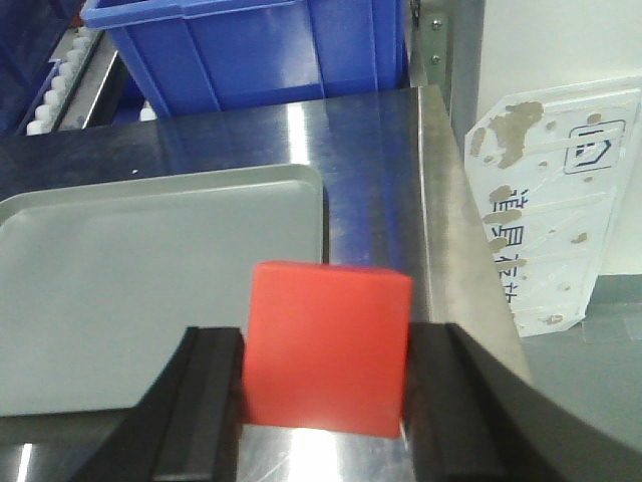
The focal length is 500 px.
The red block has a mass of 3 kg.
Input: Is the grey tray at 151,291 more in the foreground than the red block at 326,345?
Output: No.
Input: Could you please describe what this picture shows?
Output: A black gripper holds a red block above a shiny metal table with a grey tray on it, with a blue plastic bin behind and a worn white panel to the right.
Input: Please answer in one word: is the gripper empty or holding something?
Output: Holding
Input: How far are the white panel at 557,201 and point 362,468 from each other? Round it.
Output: Around 81 centimeters.
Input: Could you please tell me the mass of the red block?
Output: The red block has a mass of 3 kg.
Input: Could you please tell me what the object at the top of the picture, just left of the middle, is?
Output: It is a blue plastic bin.
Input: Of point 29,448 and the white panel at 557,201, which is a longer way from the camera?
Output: The white panel at 557,201.
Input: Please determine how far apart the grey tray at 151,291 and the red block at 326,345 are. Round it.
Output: Around 35 centimeters.
